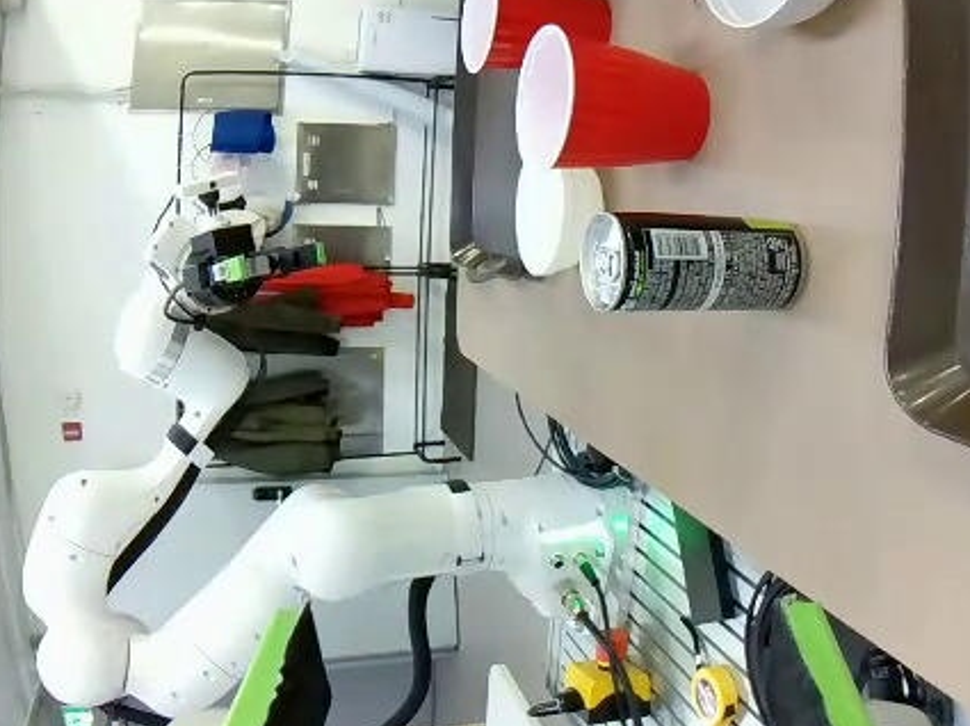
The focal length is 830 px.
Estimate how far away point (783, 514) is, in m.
0.46
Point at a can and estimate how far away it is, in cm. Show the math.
Pixel: (647, 261)
Edge pixels: (692, 215), (692, 309)
Size in the image = 309 - 215 = 94 px
Real size ≈ 4.8 cm
Depth = focal length · real size / size in the image = 830 · 4.8 / 94 = 42.4 cm
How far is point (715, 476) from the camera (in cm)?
53.0
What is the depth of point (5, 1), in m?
3.28
